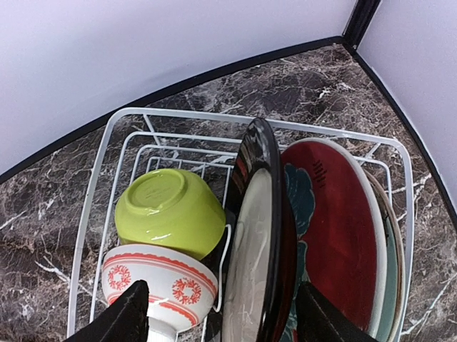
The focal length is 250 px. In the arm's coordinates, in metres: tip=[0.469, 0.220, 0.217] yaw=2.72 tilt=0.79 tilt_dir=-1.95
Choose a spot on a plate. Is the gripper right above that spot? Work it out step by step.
Plate: pixel (338, 221)
Spot straight below the gripper: (229, 274)
Gap right in the picture ~ 0.066 m
Gap up in the picture ~ 0.034 m
Picture right, in the arm's axes = (cos(yaw), sin(yaw)) = (cos(2.72), sin(2.72)) = (-0.912, 0.409)
Picture up, in the arm's axes = (-sin(yaw), cos(yaw)) = (-0.409, -0.912)
Move = gap right * picture right + gap up * picture up = 0.066 * (-0.912, 0.409) + 0.034 * (-0.409, -0.912) = (-0.074, -0.004) m
Target = tip + move = (0.469, 0.220) + (-0.074, -0.004) = (0.395, 0.216) m
Distance to move = sqrt((-0.074)**2 + (-0.004)**2) = 0.074 m
Lined up (within 0.02 m)? 0.074 >= 0.02, so no
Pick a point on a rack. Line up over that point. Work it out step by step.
Rack: pixel (159, 149)
Spot straight below the gripper: (229, 274)
Gap right in the picture ~ -0.098 m
Gap up in the picture ~ 0.161 m
Picture right, in the arm's axes = (cos(yaw), sin(yaw)) = (cos(2.72), sin(2.72)) = (-0.912, 0.409)
Picture up, in the arm's axes = (-sin(yaw), cos(yaw)) = (-0.409, -0.912)
Move = gap right * picture right + gap up * picture up = -0.098 * (-0.912, 0.409) + 0.161 * (-0.409, -0.912) = (0.024, -0.187) m
Target = tip + move = (0.469, 0.220) + (0.024, -0.187) = (0.493, 0.033) m
Distance to move = sqrt(0.024**2 + (-0.187)**2) = 0.189 m
Lined up before moving (within 0.02 m)? 0.189 >= 0.02, so no
